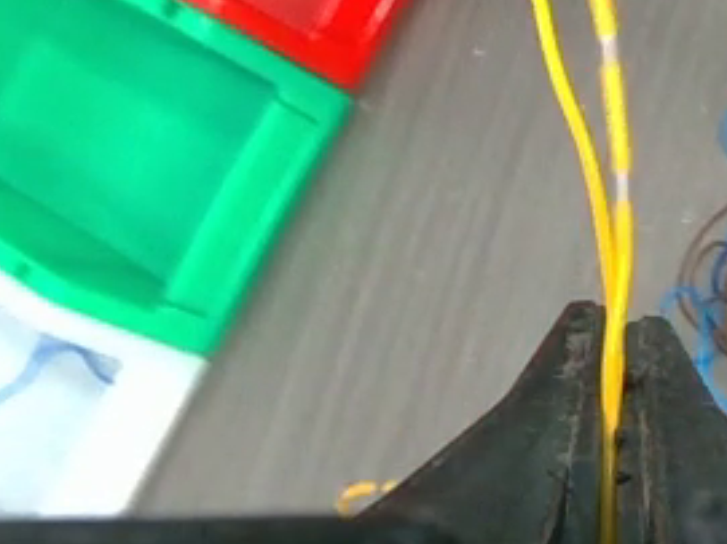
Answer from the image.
How far back from the lens is the spot at pixel (435, 239) in cm? Number only.

49.0

how far away is the spot at pixel (6, 317) from the camera in this shot
In cm, please. Number only.

56.5

Camera-to-spot at pixel (387, 121) range in cm? Number only.

50.3

what depth is the spot at pixel (194, 205) at
In cm, please. Number only.

53.4

